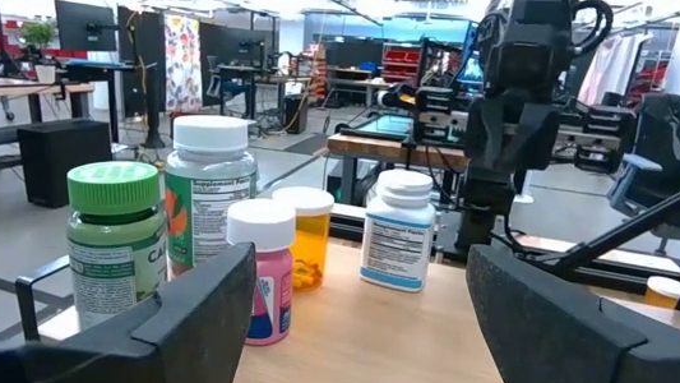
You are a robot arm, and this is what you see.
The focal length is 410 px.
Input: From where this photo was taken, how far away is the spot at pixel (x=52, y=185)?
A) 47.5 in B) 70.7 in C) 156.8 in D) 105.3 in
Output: D) 105.3 in
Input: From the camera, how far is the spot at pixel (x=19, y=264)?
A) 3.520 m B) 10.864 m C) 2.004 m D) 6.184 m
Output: C) 2.004 m
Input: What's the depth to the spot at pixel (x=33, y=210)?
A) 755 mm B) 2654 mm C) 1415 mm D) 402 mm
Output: B) 2654 mm
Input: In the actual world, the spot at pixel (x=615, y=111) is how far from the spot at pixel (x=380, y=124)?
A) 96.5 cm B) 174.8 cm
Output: B) 174.8 cm
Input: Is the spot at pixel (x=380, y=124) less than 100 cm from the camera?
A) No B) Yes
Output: A) No
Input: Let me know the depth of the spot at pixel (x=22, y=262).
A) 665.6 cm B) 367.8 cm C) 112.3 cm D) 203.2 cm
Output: D) 203.2 cm
